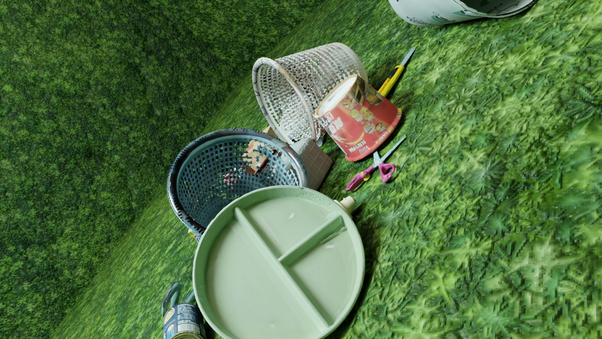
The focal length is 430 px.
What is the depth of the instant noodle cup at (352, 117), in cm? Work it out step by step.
Opposite edges: (348, 160), (400, 108)
Actual size across the view ≈ 13.7 cm
Size in pixels = √((400 − 348)² + (160 − 108)²) = 74 px
Depth = focal length × actual size / size in pixels = 430 × 13.7 / 74 = 79.6 cm
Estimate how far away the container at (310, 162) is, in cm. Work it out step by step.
Opposite edges: (289, 146), (325, 176)
Actual size across the view ≈ 9.6 cm
Size in pixels = √((325 − 289)² + (176 − 146)²) = 47 px
Depth = focal length × actual size / size in pixels = 430 × 9.6 / 47 = 87.8 cm
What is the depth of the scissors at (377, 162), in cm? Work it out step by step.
Opposite edges: (346, 190), (406, 136)
Actual size across the view ≈ 13.3 cm
Size in pixels = √((406 − 346)² + (190 − 136)²) = 81 px
Depth = focal length × actual size / size in pixels = 430 × 13.3 / 81 = 70.6 cm
